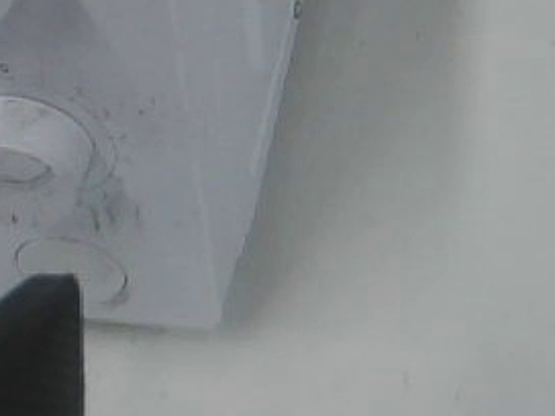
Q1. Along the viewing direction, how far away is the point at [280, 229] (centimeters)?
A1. Around 40.5 centimeters.

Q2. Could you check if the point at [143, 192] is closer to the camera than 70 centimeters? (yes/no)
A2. Yes

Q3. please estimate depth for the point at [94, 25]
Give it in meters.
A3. About 0.254 meters.

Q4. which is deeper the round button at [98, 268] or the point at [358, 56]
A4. Looks like the point at [358, 56].

